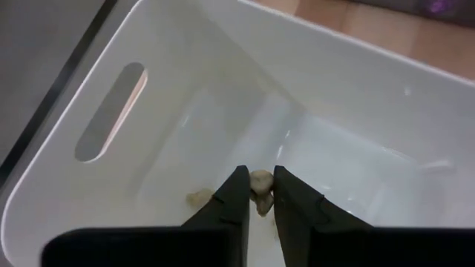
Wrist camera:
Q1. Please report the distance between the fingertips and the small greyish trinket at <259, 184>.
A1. 1.3 centimetres

